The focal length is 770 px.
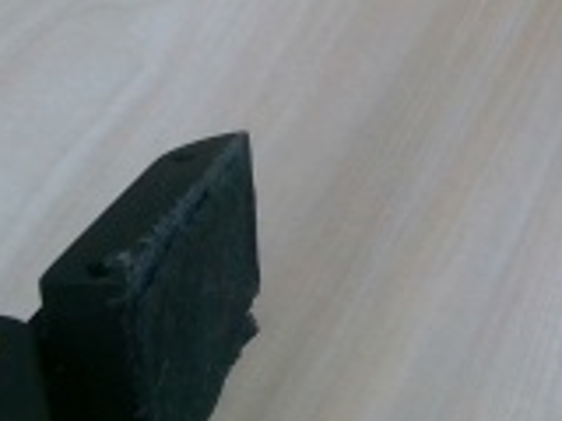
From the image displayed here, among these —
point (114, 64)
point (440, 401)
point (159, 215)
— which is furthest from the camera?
point (114, 64)

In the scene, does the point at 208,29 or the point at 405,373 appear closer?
the point at 405,373

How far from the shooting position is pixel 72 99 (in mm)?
232

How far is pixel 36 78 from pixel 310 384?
0.12 m

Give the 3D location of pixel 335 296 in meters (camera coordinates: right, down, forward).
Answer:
(0.016, 0.024, 0.219)

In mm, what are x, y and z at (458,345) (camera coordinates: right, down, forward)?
(51, 39, 217)

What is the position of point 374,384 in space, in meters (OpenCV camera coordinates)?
(0.026, 0.047, 0.212)

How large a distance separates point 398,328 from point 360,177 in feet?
0.15

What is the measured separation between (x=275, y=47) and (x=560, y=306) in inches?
4.71

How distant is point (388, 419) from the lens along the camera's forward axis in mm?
209

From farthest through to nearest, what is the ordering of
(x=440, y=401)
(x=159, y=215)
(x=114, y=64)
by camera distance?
(x=114, y=64)
(x=440, y=401)
(x=159, y=215)

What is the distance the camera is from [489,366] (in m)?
0.21

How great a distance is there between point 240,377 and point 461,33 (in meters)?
0.13

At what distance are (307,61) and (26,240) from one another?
94mm

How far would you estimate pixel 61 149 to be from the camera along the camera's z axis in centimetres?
22.7

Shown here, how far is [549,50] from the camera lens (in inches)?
9.91

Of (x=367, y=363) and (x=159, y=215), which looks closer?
(x=159, y=215)

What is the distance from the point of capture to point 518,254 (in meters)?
0.23

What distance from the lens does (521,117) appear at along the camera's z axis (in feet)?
0.80

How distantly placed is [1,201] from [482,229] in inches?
5.25

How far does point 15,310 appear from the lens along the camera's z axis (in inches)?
8.35

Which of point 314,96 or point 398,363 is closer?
point 398,363

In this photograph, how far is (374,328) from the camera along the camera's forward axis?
8.53 inches
